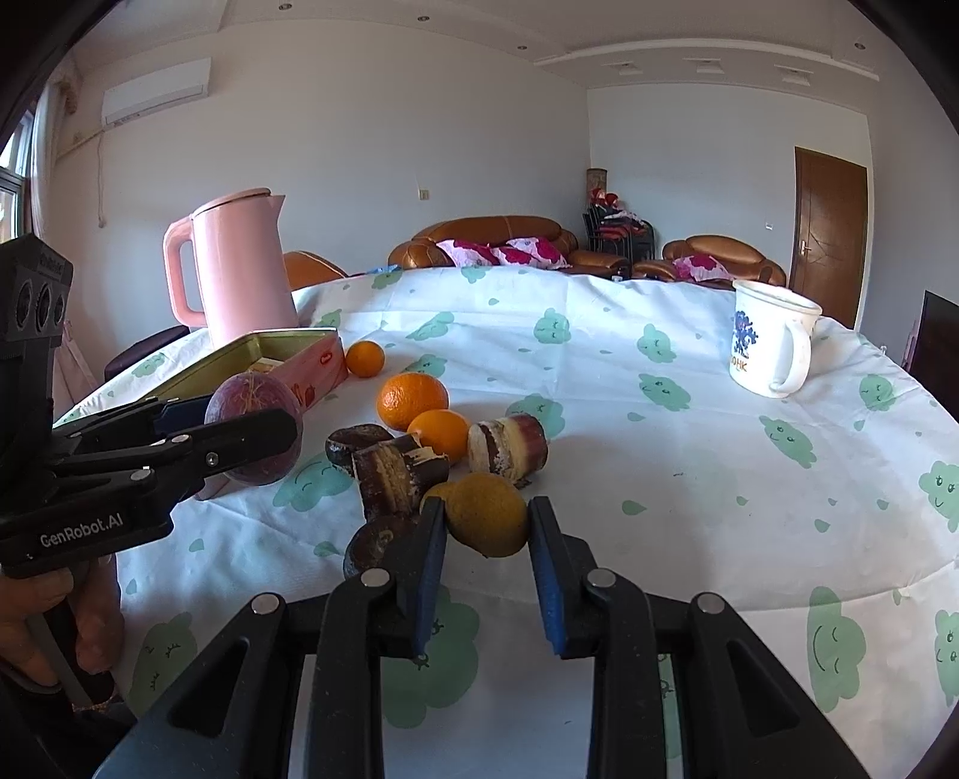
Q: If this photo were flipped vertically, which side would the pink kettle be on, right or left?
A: left
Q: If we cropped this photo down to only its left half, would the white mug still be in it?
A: no
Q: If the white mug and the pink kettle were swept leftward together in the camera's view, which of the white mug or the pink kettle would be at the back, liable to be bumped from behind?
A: the white mug
